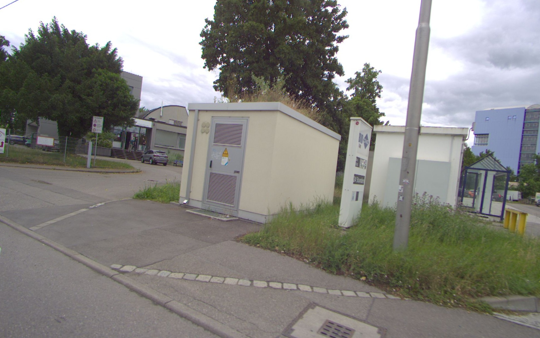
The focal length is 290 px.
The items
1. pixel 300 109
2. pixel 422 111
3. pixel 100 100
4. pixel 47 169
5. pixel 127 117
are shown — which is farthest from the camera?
pixel 127 117

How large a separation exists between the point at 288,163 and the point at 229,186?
163 cm

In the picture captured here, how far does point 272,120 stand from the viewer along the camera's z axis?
695 cm

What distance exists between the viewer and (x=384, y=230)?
5441mm

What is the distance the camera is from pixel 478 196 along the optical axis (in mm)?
16906

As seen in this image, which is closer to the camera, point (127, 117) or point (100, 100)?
point (100, 100)

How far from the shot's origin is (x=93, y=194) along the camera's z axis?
955 centimetres

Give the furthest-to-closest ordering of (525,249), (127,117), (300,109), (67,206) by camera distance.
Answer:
(127,117), (300,109), (67,206), (525,249)

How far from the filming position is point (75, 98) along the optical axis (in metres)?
19.1

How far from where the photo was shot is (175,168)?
32.6 m

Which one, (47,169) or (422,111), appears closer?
(422,111)

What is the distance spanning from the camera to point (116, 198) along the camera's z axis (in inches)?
360

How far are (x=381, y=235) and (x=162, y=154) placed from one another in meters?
31.8

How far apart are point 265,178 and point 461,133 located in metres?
6.62

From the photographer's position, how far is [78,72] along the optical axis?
18.4m

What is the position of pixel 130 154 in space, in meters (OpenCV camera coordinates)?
(-17.86, -1.73, 37.27)

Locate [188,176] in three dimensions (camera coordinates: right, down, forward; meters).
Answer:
(-2.33, 0.20, 8.28)

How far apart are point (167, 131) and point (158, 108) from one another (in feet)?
32.5

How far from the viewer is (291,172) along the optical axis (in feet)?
25.5

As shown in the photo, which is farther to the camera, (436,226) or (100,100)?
(100,100)

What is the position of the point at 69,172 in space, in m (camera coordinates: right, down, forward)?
(-10.75, 0.17, 15.58)

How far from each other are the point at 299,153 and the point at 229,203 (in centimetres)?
234

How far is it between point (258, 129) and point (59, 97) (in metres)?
16.3
